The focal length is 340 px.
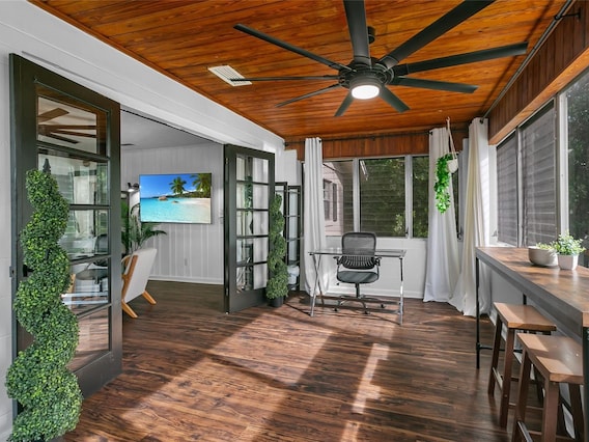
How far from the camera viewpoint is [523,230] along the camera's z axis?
136 inches

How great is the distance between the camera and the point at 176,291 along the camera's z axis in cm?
568

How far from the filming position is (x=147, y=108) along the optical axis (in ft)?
9.78

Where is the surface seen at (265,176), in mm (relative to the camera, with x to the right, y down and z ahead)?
(-403, -634, 4868)

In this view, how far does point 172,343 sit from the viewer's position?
11.2ft

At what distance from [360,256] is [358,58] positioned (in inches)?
116

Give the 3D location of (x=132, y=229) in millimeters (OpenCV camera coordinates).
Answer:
(-2874, 156, 6116)

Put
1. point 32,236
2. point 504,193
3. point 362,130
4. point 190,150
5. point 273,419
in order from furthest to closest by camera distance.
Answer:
point 190,150 > point 362,130 > point 504,193 > point 273,419 > point 32,236

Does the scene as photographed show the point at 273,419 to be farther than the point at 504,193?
No

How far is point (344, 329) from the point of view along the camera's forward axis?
12.1ft

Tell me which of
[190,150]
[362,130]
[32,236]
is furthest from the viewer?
[190,150]

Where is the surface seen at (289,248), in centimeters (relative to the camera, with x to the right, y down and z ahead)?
(-7, 43, 534)

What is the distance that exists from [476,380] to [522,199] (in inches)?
77.5

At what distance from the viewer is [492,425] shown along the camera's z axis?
1.97 metres

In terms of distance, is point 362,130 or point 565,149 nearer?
point 565,149

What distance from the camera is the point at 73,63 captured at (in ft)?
7.74

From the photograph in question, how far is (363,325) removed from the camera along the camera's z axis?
3.83 metres

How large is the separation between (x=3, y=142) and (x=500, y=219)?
194 inches

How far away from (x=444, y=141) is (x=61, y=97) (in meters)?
4.33

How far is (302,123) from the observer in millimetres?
4784

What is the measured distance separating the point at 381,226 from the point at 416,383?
3035 millimetres

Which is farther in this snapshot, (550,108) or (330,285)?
(330,285)

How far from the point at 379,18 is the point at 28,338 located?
284cm
